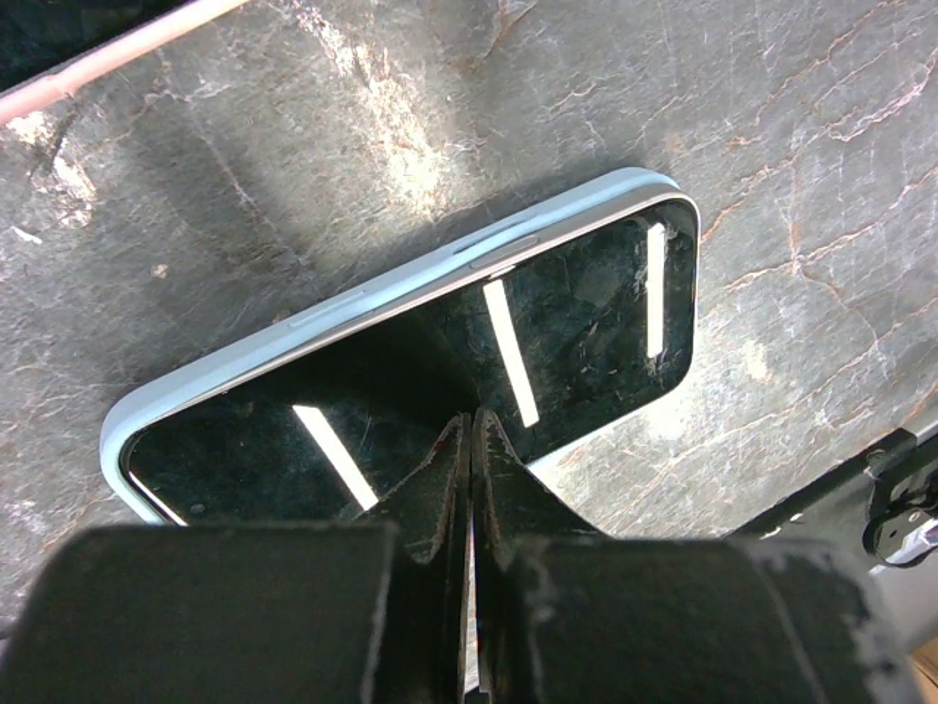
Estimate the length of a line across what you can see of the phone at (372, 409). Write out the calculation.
Physical size ≈ 14.8 cm
Opposite edges: (141, 515), (697, 262)
Apparent size = sqrt((697 - 141)^2 + (515 - 262)^2) = 611 px
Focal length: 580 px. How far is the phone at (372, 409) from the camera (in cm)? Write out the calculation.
Distance from the camera = focal length * physical size / apparent size = 580 * 14.8 / 611 = 14.0 cm
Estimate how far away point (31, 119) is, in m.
0.096
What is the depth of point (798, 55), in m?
0.154
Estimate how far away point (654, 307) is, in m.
0.156
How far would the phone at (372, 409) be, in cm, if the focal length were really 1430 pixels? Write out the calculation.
Distance from the camera = focal length * physical size / apparent size = 1430 * 14.8 / 611 = 34.6 cm
